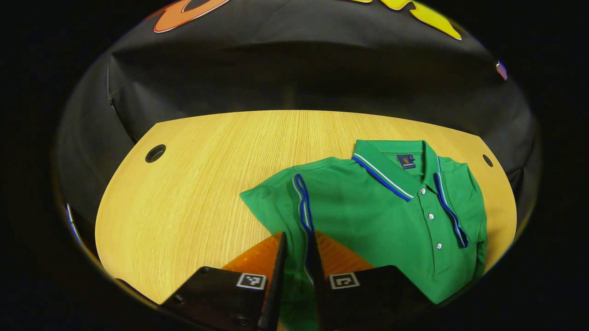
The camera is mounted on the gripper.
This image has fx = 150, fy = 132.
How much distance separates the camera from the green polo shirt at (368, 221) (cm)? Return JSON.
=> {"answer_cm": 13.4}
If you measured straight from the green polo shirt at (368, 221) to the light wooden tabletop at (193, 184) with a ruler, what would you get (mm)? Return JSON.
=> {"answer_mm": 230}
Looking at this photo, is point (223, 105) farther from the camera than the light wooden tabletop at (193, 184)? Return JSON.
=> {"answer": true}
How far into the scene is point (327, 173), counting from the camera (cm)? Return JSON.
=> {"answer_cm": 17.3}
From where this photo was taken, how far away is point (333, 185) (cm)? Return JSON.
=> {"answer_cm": 16.3}
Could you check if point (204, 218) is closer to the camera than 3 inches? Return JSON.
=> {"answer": false}
